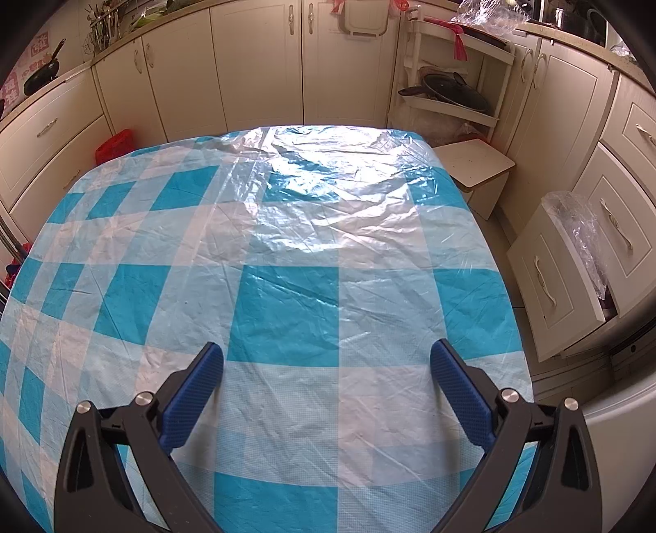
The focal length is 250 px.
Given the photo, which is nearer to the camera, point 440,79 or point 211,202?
point 211,202

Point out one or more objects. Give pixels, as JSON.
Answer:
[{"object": "open drawer", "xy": [545, 279]}, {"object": "clear plastic bag", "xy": [582, 234]}]

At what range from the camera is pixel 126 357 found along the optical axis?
0.348 feet

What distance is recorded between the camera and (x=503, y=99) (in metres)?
0.57

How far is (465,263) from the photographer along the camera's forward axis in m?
0.14

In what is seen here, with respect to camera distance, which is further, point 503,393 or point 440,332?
point 440,332

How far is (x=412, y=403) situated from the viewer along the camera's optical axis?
0.326ft

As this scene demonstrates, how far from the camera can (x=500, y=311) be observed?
0.406ft

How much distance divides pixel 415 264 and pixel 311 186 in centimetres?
9.6

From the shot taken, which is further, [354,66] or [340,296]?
[354,66]

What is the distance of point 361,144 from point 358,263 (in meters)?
0.15

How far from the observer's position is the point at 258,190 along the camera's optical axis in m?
0.18

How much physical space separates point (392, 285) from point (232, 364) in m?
0.09

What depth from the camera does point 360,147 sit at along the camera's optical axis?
0.22 meters

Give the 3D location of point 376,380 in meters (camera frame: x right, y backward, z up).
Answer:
(0.022, -0.107, -0.048)

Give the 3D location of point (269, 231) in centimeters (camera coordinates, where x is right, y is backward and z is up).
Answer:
(-3.7, -15.7, 2.8)

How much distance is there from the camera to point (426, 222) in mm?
163

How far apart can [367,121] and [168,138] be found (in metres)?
1.00
